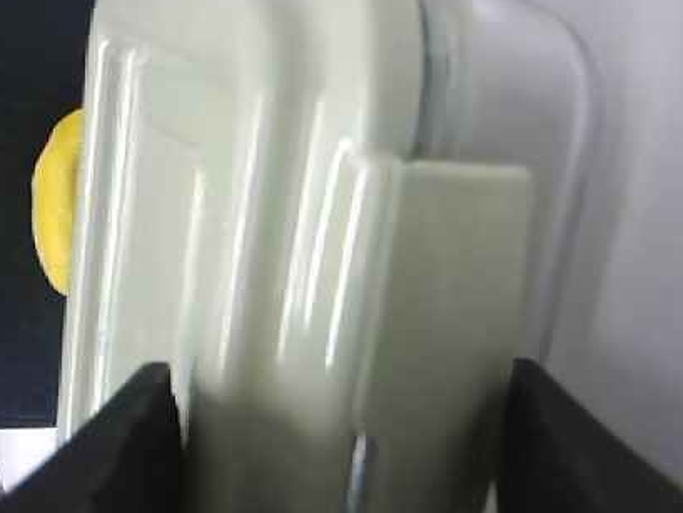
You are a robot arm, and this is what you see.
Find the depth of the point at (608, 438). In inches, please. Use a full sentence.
The camera is separated from the point at (608, 438) by 3.8 in.

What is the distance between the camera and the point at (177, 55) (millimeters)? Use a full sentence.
The point at (177, 55) has a depth from the camera of 117 mm.

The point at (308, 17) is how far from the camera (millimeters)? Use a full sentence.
The distance from the camera to the point at (308, 17) is 94 mm.

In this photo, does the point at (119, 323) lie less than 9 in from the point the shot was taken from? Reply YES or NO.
YES

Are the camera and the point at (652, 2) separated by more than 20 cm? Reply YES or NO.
NO

